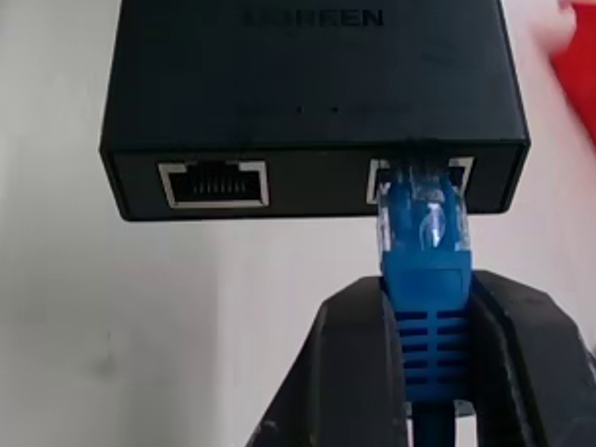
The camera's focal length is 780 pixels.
- range offset pixel x=406, y=383 behind pixel x=559, y=434 (inches): 1
- farther item, pixel x=193, y=140 vs pixel x=8, y=18: pixel x=8, y=18
- pixel x=349, y=128 distance from lens (inches): 4
